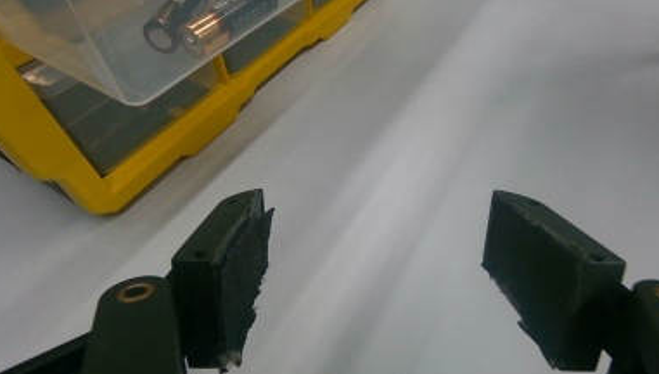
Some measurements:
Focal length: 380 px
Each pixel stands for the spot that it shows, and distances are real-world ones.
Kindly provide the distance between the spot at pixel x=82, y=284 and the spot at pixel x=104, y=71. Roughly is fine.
16 centimeters

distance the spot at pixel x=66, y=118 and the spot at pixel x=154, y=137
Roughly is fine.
6 centimeters

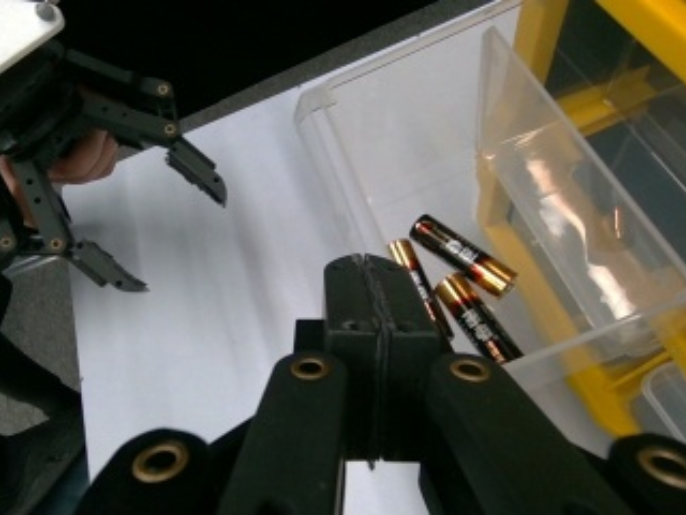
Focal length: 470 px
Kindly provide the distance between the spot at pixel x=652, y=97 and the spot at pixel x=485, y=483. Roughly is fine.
23 centimeters

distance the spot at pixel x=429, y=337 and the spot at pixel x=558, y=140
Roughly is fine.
12 centimeters

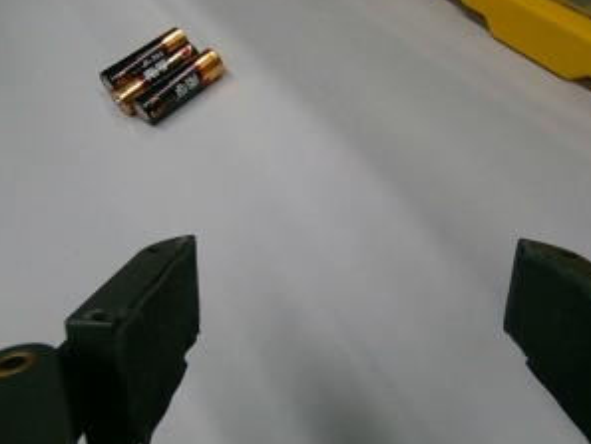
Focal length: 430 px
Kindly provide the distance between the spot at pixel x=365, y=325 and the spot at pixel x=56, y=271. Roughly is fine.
12 centimeters

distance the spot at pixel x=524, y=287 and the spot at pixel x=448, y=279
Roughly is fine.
7 centimeters

